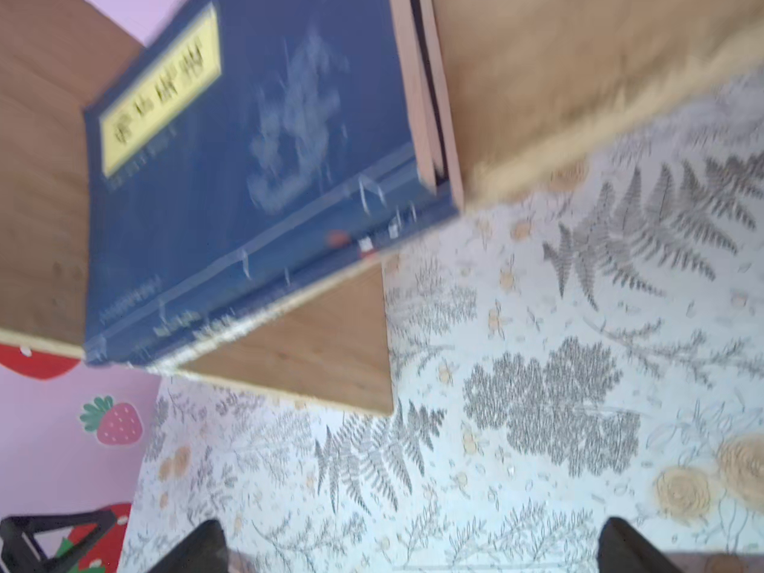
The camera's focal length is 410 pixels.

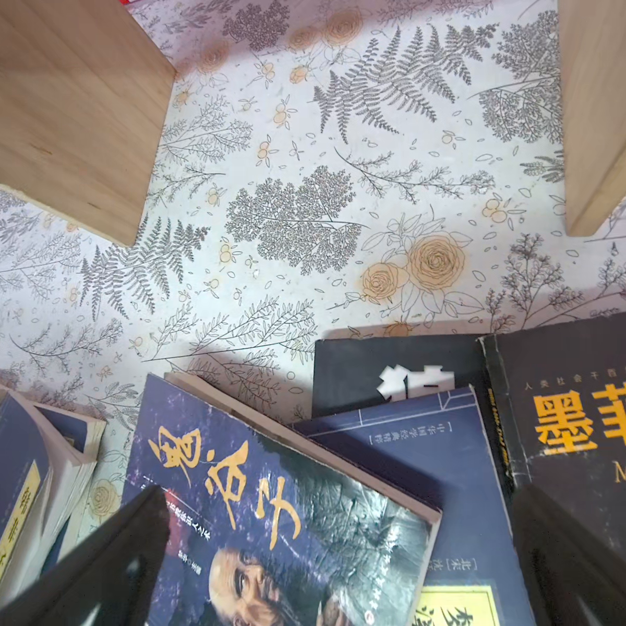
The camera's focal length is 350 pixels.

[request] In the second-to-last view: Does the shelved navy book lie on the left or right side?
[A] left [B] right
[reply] [A] left
